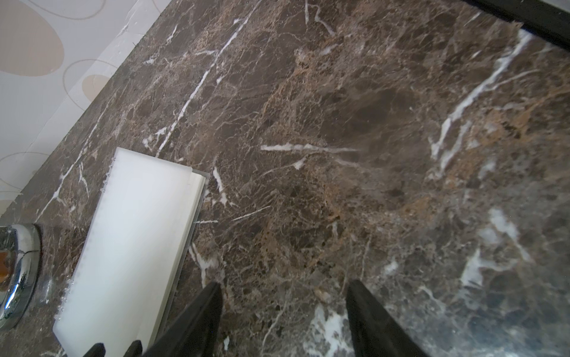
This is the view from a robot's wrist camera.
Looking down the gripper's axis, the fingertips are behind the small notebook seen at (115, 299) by 73 mm.
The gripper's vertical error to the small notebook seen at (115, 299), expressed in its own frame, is 117 mm down.
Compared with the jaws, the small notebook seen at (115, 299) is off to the left.
